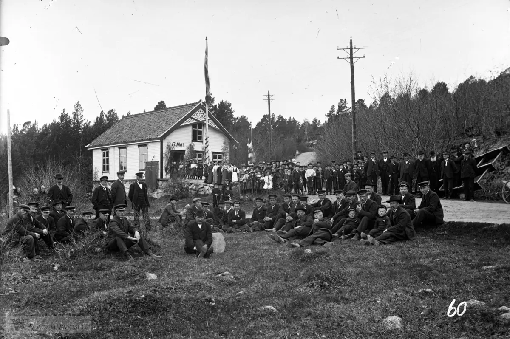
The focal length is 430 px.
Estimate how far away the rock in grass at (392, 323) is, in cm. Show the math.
Endpoints: (382, 322), (402, 322)
Real size ≈ 26.0 cm
Size in pixels = 402 - 382 = 20 px
Depth = focal length × real size / size in pixels = 430 × 26.0 / 20 = 559.0 cm
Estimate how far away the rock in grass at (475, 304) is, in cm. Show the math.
Endpoints: (466, 303), (485, 304)
Real size ≈ 25.5 cm
Size in pixels = √((485 - 466)² + (304 - 303)²) = 19 px
Depth = focal length × real size / size in pixels = 430 × 25.5 / 19 = 577.1 cm
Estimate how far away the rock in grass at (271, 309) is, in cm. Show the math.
Endpoints: (262, 307), (278, 312)
Real size ≈ 23.9 cm
Size in pixels = √((278 - 262)² + (312 - 307)²) = 17 px
Depth = focal length × real size / size in pixels = 430 × 23.9 / 17 = 604.5 cm
